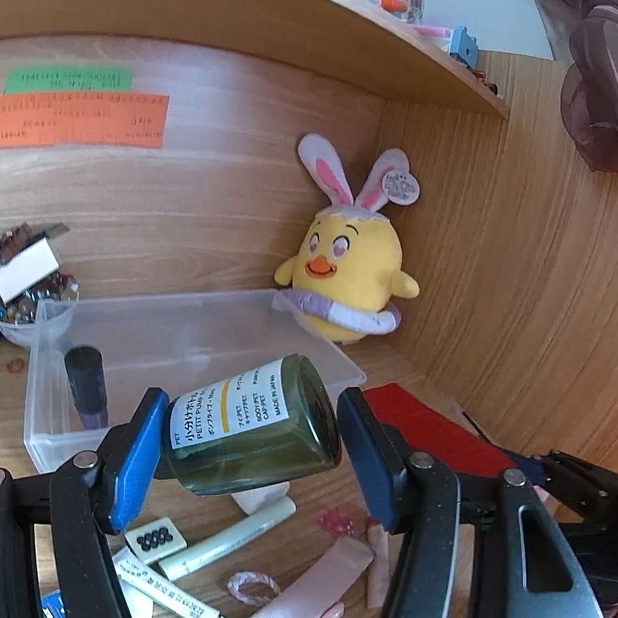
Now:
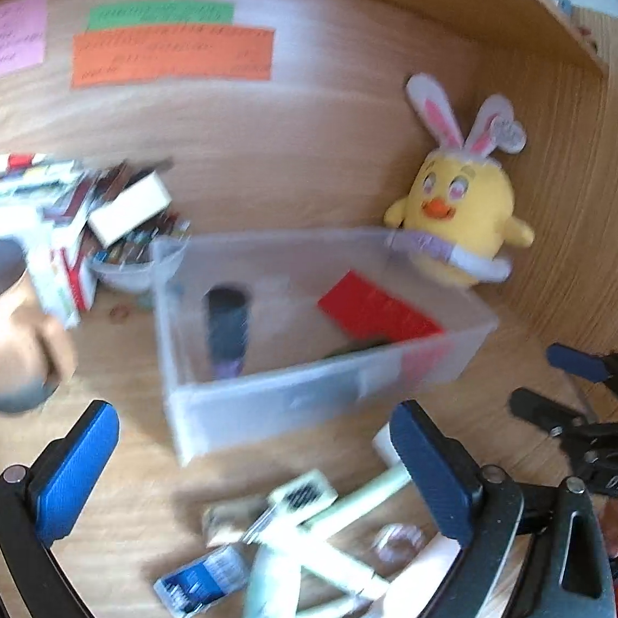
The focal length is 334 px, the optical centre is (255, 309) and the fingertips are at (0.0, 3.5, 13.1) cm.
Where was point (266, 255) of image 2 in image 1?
[150, 316]
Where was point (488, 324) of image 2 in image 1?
[356, 378]
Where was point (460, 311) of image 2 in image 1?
[336, 366]
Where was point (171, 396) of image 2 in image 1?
[28, 440]
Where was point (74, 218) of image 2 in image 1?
out of view
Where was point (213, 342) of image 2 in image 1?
[75, 395]
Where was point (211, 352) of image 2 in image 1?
[76, 404]
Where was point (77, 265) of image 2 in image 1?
out of view
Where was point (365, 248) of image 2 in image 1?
[248, 308]
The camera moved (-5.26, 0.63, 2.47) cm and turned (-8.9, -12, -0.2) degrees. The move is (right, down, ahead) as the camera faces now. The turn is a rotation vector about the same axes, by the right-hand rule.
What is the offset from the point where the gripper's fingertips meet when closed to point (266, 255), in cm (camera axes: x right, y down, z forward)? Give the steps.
Same point in image 1: (150, 316)
Lens distortion: too large to triangulate
Estimated depth ≈ 30.5 cm
Right of the camera = (x − centre x) × depth / focal length = (266 − 255) × 30.5 / 334 = 1.0 cm
Down from the camera = (y − centre y) × depth / focal length = (255 − 309) × 30.5 / 334 = -4.9 cm
Offset = (right, down, depth) − fingertips = (1.0, -4.9, 30.5) − (0.0, 3.5, 13.1) = (1.0, -8.4, 17.4) cm
Between the fingers? no
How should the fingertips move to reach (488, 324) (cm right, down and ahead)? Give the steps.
Same point in image 1: (356, 378)
Lens distortion: too large to triangulate
Estimated depth ≈ 21.8 cm
Right of the camera ≈ 18.4 cm
Down from the camera ≈ 1.1 cm
Offset = (right, down, depth) − fingertips = (18.4, 1.1, 21.8) − (0.0, 3.5, 13.1) = (18.4, -2.4, 8.7) cm
Between the fingers? no
